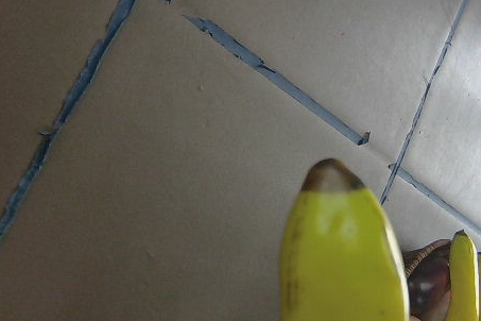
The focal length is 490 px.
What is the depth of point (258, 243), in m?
0.443
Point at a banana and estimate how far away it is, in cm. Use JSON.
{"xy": [341, 269], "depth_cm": 19.3}
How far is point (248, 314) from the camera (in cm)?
45.3
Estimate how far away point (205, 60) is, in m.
0.359
